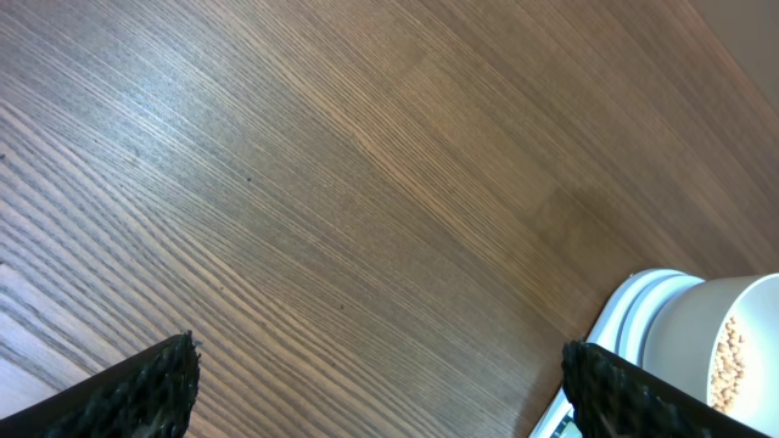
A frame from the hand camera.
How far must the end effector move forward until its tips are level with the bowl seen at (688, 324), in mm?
156 mm.
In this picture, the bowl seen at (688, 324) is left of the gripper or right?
Right.
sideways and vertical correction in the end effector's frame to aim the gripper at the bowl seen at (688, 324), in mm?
Right 221 mm / down 124 mm.
